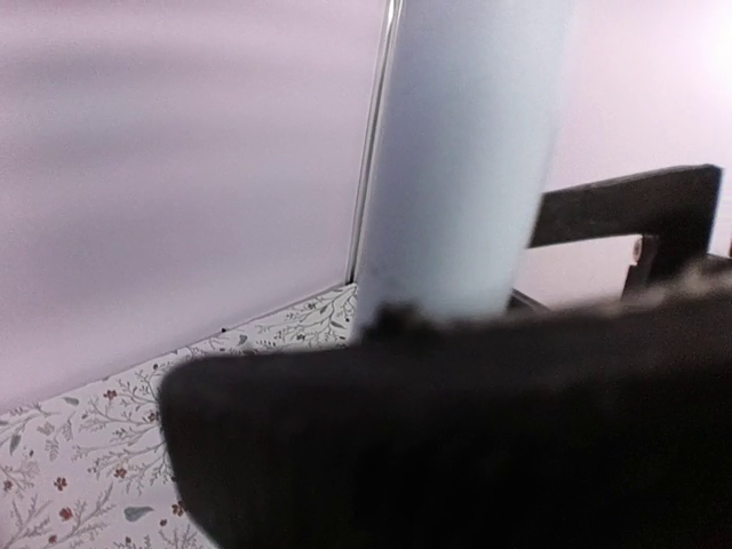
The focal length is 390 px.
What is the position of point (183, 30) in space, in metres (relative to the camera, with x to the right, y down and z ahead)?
(-0.212, -0.283, 0.369)

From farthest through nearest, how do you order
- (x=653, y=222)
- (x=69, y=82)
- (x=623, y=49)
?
(x=623, y=49)
(x=69, y=82)
(x=653, y=222)

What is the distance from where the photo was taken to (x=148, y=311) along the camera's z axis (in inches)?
19.03

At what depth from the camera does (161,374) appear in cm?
47.2

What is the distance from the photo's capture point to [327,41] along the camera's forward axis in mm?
533

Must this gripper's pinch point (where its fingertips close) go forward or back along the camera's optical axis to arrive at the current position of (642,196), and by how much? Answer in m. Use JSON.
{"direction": "back", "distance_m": 0.019}

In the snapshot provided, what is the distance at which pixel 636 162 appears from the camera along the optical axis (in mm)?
426

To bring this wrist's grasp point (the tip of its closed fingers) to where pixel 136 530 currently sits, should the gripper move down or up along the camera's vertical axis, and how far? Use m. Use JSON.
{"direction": "down", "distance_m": 0.201}

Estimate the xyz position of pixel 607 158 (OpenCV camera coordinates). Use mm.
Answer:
(339, -154, 453)

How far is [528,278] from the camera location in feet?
1.897

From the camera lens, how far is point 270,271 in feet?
2.095

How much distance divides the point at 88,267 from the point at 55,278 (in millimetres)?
46

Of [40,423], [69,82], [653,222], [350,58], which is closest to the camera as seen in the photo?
[653,222]

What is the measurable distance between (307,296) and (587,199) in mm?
675

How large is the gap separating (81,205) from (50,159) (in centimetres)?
6.7

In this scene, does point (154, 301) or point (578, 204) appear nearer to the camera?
point (578, 204)

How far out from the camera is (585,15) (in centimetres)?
40.7

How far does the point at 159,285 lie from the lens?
0.485 m

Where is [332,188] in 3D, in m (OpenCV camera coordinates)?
(-0.054, -0.143, 0.675)

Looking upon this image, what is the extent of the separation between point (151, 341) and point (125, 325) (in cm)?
5.3

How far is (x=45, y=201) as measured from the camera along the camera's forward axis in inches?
12.87

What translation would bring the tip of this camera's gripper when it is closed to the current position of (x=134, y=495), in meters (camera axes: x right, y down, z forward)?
(-0.236, 0.181, 0.215)

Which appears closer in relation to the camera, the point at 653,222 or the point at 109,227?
the point at 653,222

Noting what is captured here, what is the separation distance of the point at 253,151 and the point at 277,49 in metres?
0.151

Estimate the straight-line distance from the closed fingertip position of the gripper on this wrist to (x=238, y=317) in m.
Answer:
0.565

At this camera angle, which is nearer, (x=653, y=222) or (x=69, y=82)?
(x=653, y=222)

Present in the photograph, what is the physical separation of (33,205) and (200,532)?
1.255ft
